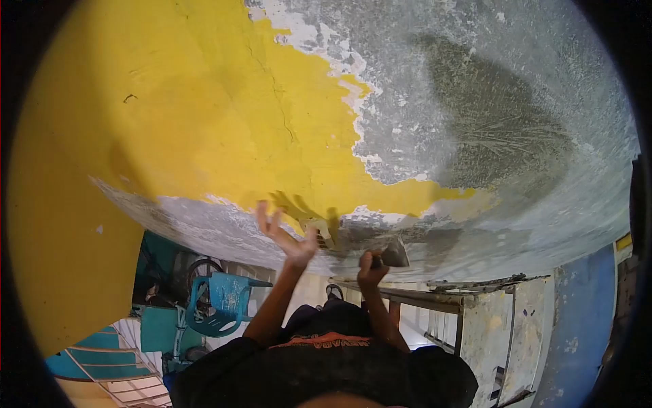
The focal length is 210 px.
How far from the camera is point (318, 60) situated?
13.0cm

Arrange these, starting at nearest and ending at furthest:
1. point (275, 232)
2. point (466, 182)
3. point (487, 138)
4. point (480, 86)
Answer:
point (480, 86), point (487, 138), point (466, 182), point (275, 232)

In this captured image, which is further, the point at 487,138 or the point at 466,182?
the point at 466,182

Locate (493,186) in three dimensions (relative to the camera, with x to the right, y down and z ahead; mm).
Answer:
(255, -33, 245)

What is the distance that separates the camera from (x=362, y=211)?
15.32 inches

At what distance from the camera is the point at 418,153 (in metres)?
0.22

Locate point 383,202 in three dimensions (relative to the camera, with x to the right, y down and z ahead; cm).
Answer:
(9.7, -1.0, 35.2)

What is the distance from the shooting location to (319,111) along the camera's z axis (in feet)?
0.60

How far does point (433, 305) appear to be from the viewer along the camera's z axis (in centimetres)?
34.2

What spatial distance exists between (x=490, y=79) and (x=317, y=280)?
193.2 cm

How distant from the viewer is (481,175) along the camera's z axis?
230 mm

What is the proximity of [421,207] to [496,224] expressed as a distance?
0.25 m

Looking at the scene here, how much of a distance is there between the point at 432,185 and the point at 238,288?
1.68 meters

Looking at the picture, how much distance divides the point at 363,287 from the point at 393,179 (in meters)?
0.26

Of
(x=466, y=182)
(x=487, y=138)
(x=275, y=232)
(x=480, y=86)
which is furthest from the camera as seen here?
(x=275, y=232)

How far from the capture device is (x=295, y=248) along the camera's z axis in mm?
359

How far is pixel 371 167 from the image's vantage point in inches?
10.22

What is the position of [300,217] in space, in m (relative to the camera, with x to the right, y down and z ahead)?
(-0.057, 0.019, 0.444)

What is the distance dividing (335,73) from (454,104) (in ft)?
0.36

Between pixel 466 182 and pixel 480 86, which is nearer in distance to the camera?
pixel 480 86

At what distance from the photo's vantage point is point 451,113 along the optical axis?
15.6cm

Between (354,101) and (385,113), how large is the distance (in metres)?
0.03
